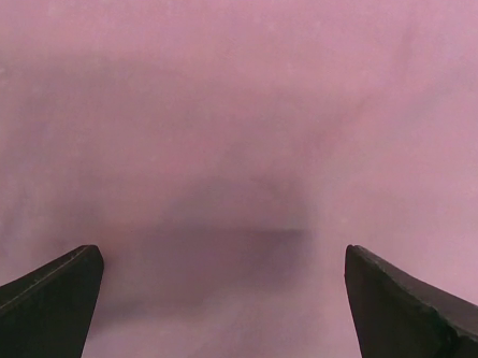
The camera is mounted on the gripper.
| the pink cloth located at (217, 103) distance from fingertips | 2.2 inches. |
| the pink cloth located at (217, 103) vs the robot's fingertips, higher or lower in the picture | Higher. |
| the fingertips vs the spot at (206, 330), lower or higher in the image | Higher. |
